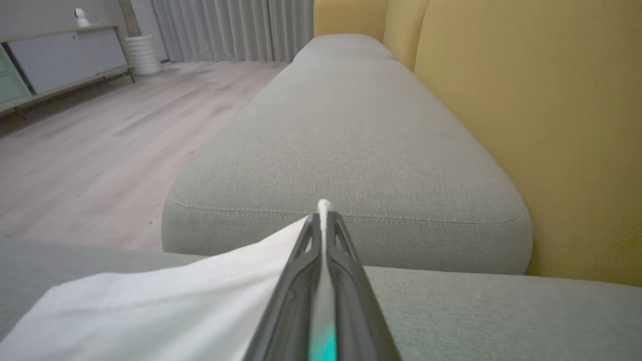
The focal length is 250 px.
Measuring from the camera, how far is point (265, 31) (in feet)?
9.642

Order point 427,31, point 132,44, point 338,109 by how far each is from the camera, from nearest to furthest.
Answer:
point 338,109
point 427,31
point 132,44

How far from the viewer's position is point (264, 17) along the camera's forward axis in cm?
284.7

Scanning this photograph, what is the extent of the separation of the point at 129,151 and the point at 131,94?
3.971ft

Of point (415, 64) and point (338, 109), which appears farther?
point (415, 64)

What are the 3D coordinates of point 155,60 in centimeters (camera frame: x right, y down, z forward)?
(-178.3, -150.2, 258.4)

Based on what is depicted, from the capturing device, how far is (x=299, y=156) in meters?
0.390

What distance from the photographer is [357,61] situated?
1.004m

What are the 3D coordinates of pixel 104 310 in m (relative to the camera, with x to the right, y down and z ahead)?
(-0.153, 0.077, 0.168)

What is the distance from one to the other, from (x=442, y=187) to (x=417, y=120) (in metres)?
0.224

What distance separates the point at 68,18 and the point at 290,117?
2.919 m

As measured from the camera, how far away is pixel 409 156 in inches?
15.43

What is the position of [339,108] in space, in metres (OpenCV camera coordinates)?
(0.040, -0.205, 0.547)

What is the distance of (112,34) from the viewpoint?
80.02 inches

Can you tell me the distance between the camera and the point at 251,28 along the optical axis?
292.8 centimetres

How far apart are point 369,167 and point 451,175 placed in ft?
0.395

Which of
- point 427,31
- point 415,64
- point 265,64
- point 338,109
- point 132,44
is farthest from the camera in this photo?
point 265,64

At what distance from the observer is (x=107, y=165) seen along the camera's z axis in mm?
1099

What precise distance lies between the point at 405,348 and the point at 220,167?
1.118 ft

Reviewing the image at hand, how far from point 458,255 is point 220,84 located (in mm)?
2443

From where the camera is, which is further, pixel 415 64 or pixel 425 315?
pixel 415 64

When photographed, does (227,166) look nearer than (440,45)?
Yes

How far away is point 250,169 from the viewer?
37.1cm
